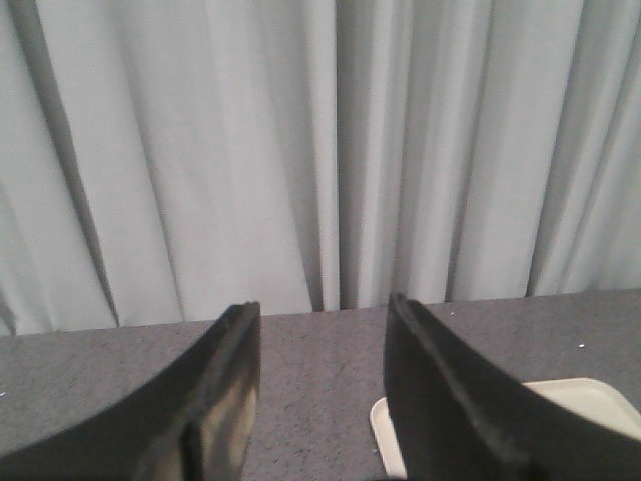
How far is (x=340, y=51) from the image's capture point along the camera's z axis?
0.62m

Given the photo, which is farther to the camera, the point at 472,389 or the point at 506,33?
the point at 506,33

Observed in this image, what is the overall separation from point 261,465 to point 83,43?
1.574 feet

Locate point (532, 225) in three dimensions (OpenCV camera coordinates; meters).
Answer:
(0.313, 0.008, 0.738)

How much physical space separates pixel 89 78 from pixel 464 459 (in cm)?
58.8

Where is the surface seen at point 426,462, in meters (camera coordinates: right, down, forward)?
(0.018, 0.042, 0.086)

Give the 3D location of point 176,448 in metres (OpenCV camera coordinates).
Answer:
(-0.016, 0.026, 0.056)

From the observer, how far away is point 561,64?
0.63 m

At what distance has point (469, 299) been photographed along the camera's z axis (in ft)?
2.63

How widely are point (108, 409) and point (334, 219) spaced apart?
2.058 feet

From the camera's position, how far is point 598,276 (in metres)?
0.82

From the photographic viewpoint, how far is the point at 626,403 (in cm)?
58.3

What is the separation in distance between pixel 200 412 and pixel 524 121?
0.68 m

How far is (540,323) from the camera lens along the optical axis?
0.73 m

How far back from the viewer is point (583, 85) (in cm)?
67.1

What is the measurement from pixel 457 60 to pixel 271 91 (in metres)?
0.23

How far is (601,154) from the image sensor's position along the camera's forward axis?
2.310ft

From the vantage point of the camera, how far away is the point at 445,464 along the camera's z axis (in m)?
0.07

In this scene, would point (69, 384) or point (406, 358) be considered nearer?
point (406, 358)

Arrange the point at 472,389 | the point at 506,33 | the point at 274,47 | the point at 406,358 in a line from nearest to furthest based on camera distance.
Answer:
the point at 472,389
the point at 406,358
the point at 274,47
the point at 506,33

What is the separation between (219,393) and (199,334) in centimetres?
64.6

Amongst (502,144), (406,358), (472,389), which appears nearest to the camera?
(472,389)

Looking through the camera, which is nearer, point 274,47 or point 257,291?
point 274,47
